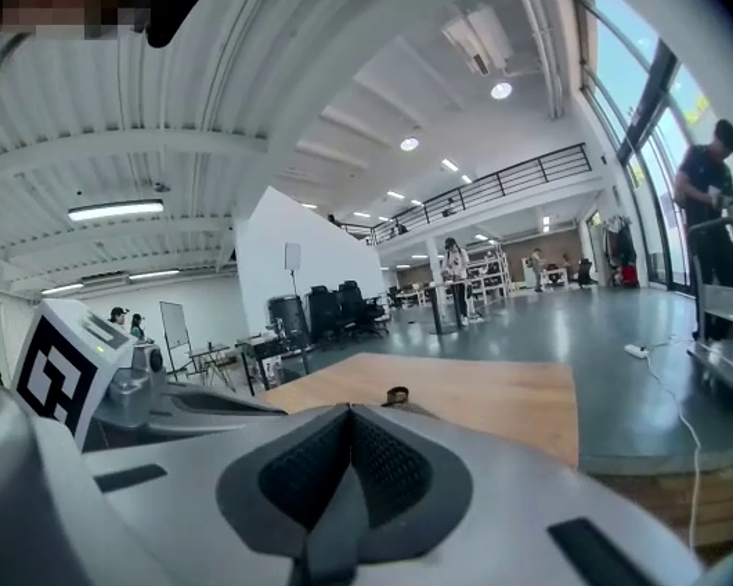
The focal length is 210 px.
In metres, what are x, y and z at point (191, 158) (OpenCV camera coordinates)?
(-1.870, -1.520, 1.622)

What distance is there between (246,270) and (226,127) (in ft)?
7.170

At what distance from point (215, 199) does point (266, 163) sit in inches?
51.66

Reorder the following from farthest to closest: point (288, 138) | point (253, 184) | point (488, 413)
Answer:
point (253, 184) > point (288, 138) > point (488, 413)

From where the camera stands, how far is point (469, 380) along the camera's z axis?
0.634m

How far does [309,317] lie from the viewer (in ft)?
12.625

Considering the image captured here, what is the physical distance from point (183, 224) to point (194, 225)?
187 mm

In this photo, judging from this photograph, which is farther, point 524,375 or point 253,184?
point 253,184

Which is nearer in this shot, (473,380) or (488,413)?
(488,413)

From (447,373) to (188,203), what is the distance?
3.718m

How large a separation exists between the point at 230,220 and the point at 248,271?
1.041m

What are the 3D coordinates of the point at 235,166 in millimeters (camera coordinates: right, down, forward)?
(-1552, -1568, 2054)

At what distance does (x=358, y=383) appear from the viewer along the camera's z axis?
800mm

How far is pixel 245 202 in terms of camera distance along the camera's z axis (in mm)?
2565

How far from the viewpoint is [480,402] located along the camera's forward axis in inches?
19.50

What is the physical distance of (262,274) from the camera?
336.3 centimetres

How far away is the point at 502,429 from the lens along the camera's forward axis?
367 mm

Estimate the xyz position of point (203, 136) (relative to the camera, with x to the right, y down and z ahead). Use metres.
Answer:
(-1.470, -1.499, 1.358)

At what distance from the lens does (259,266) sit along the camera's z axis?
131.20 inches

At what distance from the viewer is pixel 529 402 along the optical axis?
1.389 feet

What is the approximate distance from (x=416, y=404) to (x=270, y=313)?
10.941 ft

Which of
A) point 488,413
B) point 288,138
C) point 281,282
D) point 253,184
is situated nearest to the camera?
point 488,413
